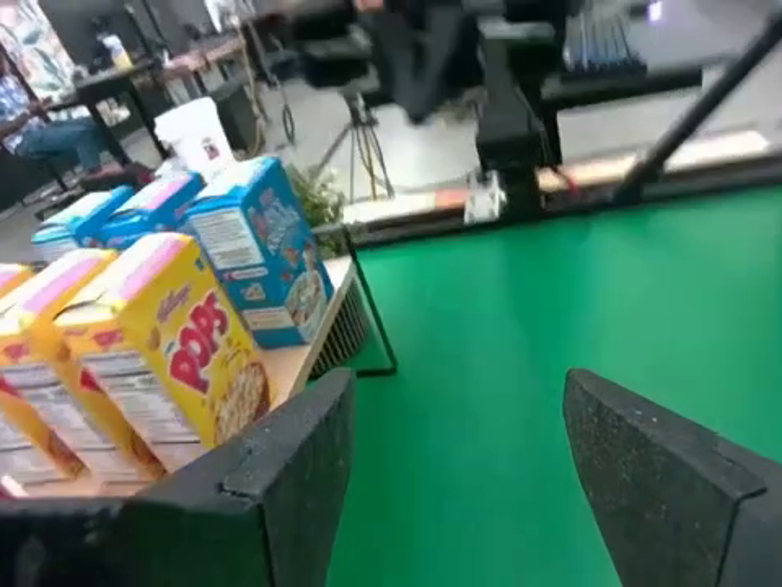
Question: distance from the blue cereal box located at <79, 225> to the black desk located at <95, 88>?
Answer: 430.8 cm.

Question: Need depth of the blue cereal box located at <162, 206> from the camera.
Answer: 35.6 cm.

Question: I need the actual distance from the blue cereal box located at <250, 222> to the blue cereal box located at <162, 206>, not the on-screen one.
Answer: 7.5 cm.

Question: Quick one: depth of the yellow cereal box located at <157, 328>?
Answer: 25.8 cm.

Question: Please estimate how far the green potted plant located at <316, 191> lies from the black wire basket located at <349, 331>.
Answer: 15.8 cm.

